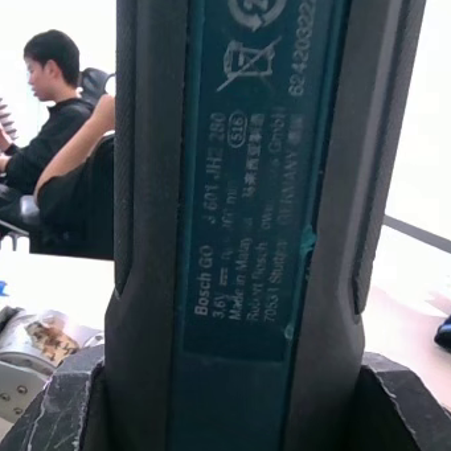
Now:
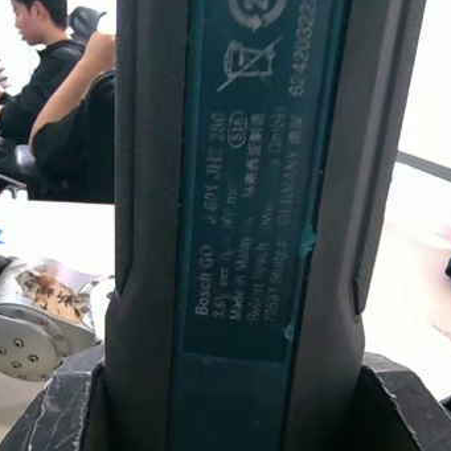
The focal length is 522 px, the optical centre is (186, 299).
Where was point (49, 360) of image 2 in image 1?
hidden
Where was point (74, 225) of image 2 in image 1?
[77, 280]
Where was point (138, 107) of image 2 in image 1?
on the gripper
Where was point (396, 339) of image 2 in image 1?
hidden
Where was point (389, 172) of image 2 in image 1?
on the gripper
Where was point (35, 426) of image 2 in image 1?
on the gripper
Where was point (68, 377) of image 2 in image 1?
on the gripper
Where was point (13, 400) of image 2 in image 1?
out of view
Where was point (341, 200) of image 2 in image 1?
on the gripper
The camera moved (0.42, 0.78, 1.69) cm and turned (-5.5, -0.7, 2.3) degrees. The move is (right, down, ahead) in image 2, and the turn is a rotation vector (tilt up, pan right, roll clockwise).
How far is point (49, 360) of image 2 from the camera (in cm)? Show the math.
In image 1: hidden, so can't triangulate
Estimated depth: about 26.7 cm
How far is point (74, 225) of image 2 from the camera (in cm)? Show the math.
In image 1: (77, 280)
Lens distortion: small
Corrected for the turn = (77, 280) rotated by (5.5, 0.7, -2.3) degrees = (81, 234)
Shift in y = 234 - 225 = 9 px, too small to triangulate
Estimated depth: about 59.0 cm
